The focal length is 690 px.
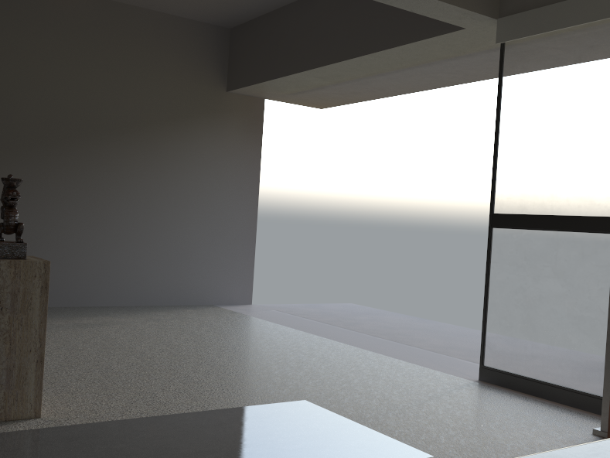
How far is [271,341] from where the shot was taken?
5.39m

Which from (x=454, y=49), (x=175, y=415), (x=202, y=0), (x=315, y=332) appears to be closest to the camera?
(x=175, y=415)

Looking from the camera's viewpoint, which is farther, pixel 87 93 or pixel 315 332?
pixel 87 93

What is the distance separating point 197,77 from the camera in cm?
720

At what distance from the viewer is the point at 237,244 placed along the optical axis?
756 centimetres

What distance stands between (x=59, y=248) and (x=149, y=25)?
2407mm

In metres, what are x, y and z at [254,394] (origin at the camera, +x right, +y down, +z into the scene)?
(-0.27, 0.89, 3.69)

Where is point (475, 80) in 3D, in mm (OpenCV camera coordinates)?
(1516, -1322, 6127)

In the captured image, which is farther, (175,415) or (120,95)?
(120,95)

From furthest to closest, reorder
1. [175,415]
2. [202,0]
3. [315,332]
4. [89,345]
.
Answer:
[202,0]
[315,332]
[89,345]
[175,415]

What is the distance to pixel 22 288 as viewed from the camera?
2.95 m

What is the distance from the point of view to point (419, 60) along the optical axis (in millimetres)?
5556

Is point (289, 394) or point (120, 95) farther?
point (120, 95)

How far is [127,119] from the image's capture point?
6.79 meters

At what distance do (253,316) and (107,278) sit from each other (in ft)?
4.89

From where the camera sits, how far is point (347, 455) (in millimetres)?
2817

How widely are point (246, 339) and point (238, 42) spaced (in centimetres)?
339

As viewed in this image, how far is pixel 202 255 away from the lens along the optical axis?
732 centimetres

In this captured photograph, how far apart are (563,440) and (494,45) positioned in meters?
2.90

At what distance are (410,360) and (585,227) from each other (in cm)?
165

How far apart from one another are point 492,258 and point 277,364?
349 cm

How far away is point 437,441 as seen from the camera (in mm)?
3094

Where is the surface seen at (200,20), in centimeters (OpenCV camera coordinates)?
(-110, -219, 716)
